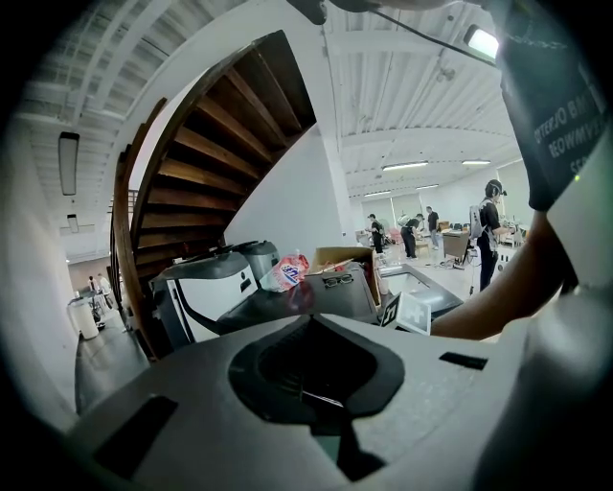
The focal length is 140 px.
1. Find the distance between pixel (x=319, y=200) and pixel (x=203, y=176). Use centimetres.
131.2
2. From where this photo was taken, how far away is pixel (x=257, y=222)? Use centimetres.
192.2
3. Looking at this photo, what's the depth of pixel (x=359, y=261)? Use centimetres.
135.4
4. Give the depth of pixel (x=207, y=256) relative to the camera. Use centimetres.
83.0
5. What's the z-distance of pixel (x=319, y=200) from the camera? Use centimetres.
176.5
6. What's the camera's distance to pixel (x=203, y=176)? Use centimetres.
115.1
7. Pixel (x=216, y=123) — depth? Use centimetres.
80.8
